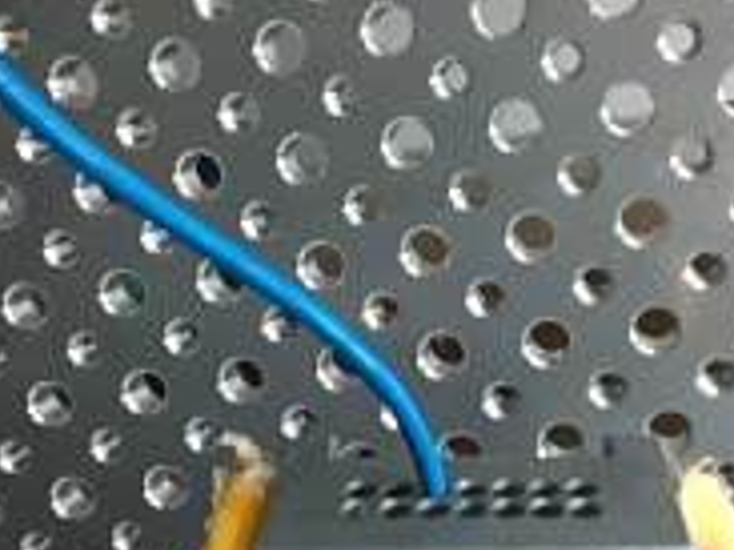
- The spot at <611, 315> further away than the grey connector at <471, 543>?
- Yes
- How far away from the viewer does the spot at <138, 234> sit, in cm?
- 23.4 centimeters
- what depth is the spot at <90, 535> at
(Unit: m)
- 0.249 meters
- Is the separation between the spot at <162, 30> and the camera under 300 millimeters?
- Yes
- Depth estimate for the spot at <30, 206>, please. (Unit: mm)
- 237 millimeters
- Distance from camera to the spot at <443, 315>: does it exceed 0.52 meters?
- No
